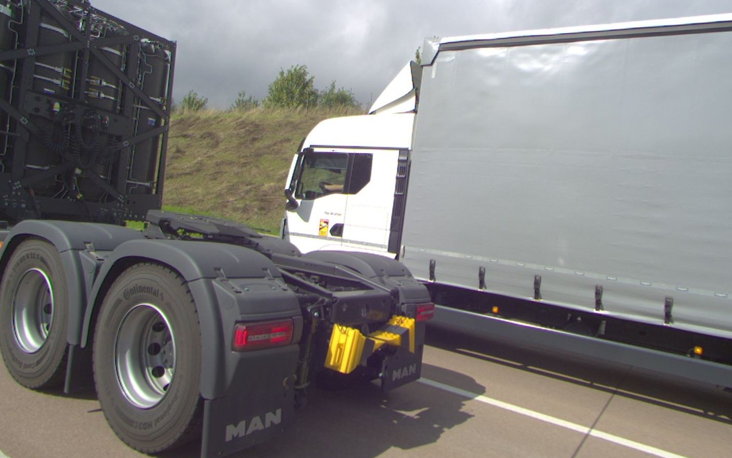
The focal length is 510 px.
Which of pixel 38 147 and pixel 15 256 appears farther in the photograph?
pixel 38 147

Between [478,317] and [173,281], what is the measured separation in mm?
1909

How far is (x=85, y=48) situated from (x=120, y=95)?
672 mm

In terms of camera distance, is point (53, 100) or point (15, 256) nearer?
point (15, 256)

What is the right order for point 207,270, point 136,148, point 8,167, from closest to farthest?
point 207,270
point 8,167
point 136,148

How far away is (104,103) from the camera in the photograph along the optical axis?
510 cm

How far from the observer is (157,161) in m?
5.75

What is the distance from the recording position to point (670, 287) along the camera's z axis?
4.95 m

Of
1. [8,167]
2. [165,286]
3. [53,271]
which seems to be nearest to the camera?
[165,286]

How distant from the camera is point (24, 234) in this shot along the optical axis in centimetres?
489

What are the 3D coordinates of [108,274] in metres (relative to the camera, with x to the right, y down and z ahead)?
(-1.59, 0.27, 3.24)

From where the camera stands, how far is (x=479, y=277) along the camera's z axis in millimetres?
4407

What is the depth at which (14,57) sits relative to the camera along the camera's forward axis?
173 inches

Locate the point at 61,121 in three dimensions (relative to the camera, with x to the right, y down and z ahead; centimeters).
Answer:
(-280, -95, 485)

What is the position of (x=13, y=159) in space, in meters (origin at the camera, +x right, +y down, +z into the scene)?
(-3.02, -0.58, 4.53)

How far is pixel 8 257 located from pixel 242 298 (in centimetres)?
284

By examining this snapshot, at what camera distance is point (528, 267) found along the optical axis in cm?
571

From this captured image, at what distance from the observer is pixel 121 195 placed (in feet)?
17.1

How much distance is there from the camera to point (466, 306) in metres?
3.60

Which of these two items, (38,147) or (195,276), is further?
(38,147)

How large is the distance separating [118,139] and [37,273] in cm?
178

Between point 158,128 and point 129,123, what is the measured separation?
338 mm

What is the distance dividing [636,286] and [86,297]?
4.96 metres
